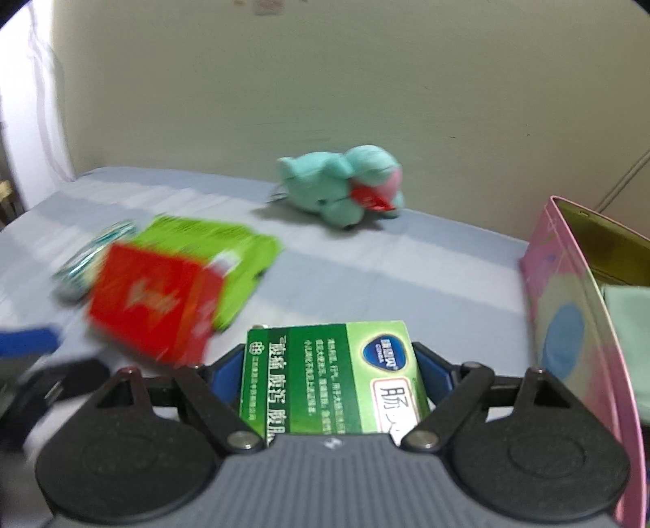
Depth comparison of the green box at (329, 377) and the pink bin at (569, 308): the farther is the pink bin.
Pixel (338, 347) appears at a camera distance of 12.1 cm.
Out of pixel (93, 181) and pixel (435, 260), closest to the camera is pixel (435, 260).
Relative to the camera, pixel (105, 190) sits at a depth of 33.6 cm.
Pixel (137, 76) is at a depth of 29.8 cm.
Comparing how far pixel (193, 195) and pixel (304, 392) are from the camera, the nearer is pixel (304, 392).
